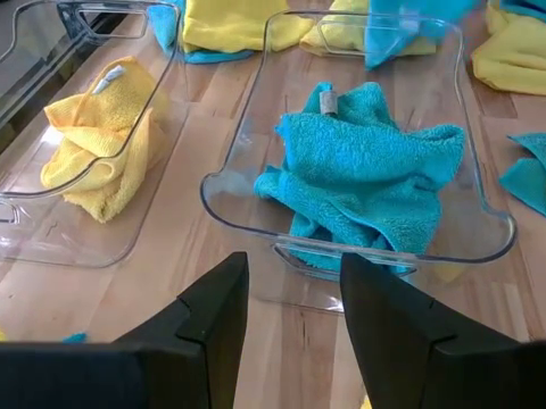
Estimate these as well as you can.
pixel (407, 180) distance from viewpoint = 27.5 cm
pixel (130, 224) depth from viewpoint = 32.3 cm
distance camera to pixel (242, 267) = 9.4 cm
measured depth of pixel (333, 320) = 26.7 cm
